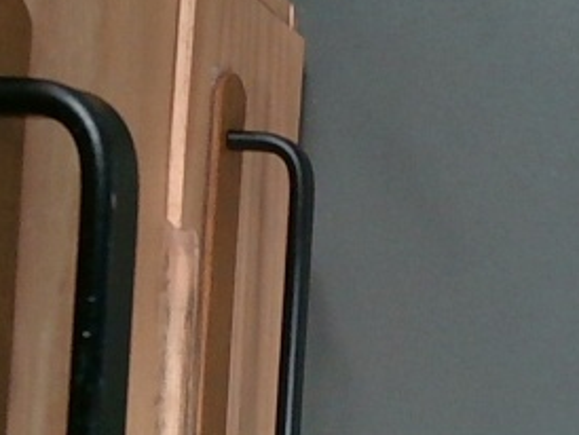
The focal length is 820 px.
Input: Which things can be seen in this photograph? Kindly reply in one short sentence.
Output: Two black handles, wooden panels and a plain grey background are in view.
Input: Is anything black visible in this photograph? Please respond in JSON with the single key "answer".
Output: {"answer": "yes"}
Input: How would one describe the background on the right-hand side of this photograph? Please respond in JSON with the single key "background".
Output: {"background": "a plain grey surface"}
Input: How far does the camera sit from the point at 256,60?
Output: 13.2 inches from the camera.
